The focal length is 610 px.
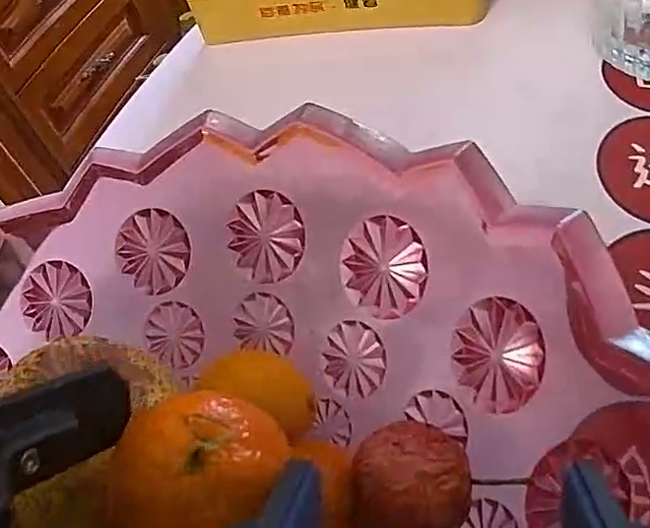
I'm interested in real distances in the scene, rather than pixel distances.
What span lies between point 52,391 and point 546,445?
0.11 meters

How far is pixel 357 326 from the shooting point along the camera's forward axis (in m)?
0.18

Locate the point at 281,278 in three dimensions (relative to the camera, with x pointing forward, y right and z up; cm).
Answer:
(19.2, -1.4, -0.4)

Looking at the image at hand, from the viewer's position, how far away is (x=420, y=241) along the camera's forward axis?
6.40 inches

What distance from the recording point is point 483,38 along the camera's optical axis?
300 millimetres

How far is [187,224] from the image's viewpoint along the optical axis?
0.20 metres

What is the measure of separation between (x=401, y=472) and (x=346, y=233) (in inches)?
2.91

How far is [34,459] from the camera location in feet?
0.32

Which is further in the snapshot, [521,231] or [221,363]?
[221,363]

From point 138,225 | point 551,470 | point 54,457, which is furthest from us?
point 138,225

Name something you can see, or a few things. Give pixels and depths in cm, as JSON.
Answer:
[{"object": "dish", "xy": [282, 133], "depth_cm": 18.1}, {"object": "brownish lychee", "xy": [410, 483], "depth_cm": 13.0}]

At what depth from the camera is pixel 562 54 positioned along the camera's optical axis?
277mm

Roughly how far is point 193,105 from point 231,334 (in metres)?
0.18

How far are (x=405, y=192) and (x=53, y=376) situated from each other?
0.368ft

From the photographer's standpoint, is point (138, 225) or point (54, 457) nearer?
point (54, 457)

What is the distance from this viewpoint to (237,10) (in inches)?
13.62

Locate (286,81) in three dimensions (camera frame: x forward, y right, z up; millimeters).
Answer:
(321, -24, 100)

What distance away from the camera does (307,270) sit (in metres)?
0.19
